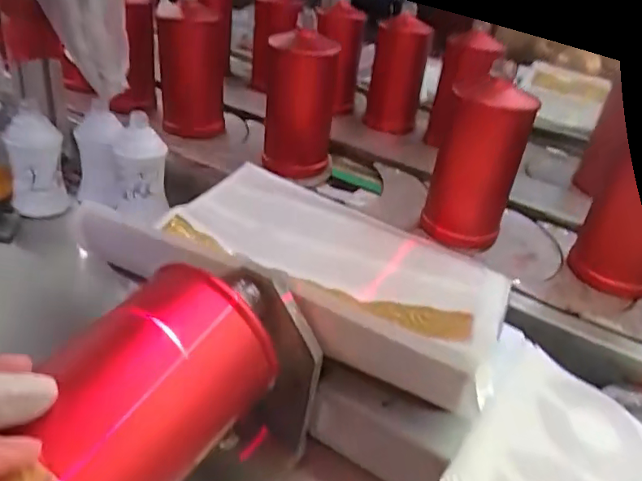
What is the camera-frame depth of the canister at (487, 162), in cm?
59.0
